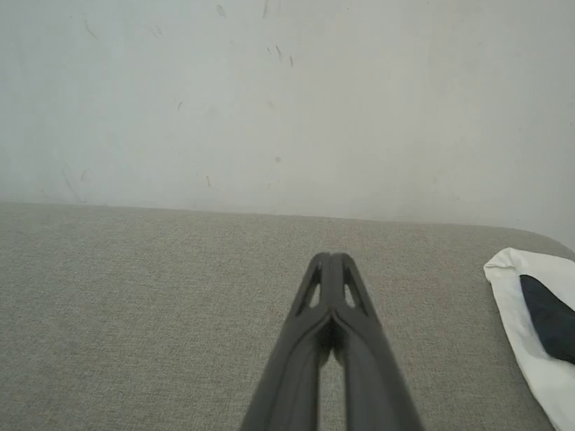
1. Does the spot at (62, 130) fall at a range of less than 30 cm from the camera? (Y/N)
N
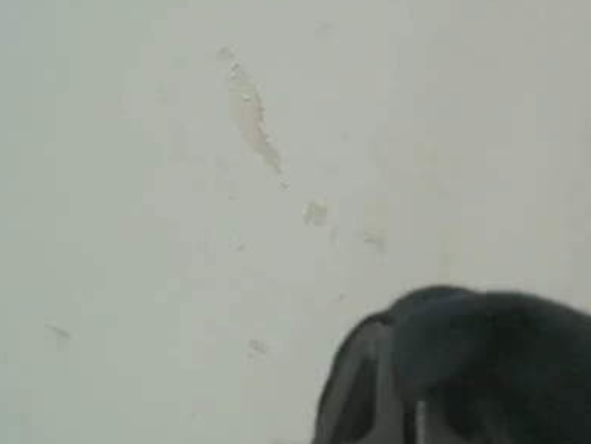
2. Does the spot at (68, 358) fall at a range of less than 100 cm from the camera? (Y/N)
Y
